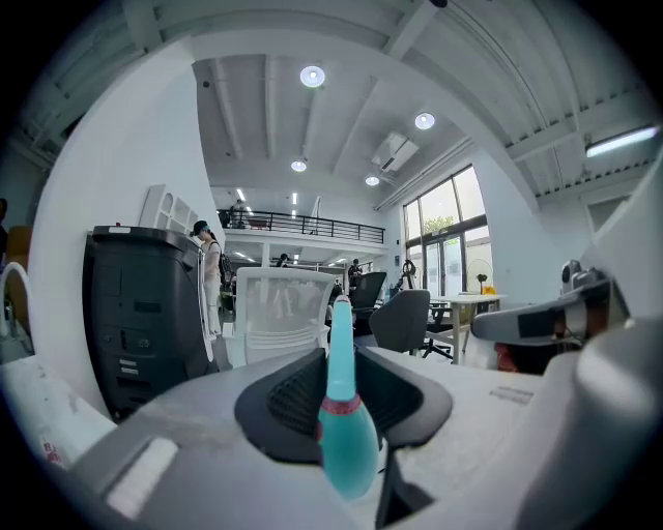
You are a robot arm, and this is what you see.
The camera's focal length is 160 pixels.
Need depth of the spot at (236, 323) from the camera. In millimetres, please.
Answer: 573mm
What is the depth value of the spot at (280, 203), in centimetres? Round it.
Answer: 593cm
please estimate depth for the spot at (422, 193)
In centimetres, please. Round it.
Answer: 463cm
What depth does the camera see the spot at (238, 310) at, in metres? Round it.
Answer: 0.56m
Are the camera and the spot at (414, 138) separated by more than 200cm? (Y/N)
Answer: Y
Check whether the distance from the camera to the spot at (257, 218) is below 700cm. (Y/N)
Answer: Y
